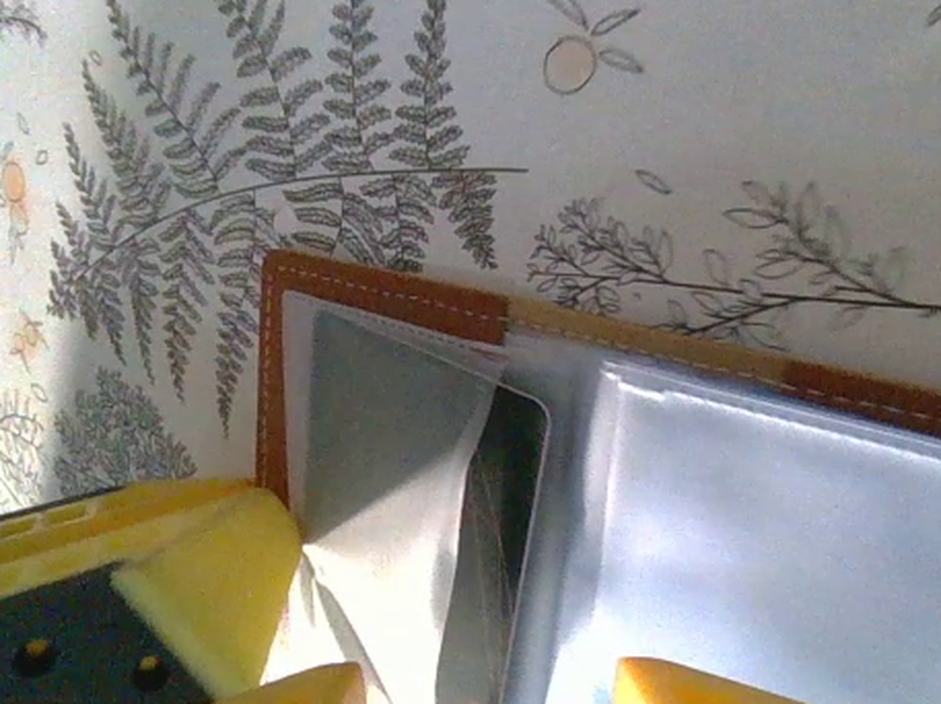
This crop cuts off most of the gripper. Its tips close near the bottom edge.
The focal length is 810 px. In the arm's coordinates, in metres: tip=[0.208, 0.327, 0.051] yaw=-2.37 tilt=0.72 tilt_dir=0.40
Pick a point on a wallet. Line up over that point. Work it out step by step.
Wallet: pixel (538, 495)
Where the gripper would land: (636, 598)
Offset right in the picture ≈ -0.016 m
Offset up in the picture ≈ 0.013 m
Picture right, in the arm's axes = (cos(yaw), sin(yaw)) = (cos(-2.37), sin(-2.37)) = (-0.717, -0.697)
Picture up, in the arm's axes = (-sin(yaw), cos(yaw)) = (0.697, -0.717)
Move = offset right · picture right + offset up · picture up = -0.016 · (-0.717, -0.697) + 0.013 · (0.697, -0.717) = (0.021, 0.002) m
New position = tip + move = (0.208, 0.327) + (0.021, 0.002) = (0.229, 0.329) m
Length of the move = √(0.021² + 0.002²) = 0.021 m
Lined up before moving (within 0.02 m)? 0.021 ≥ 0.02, so no
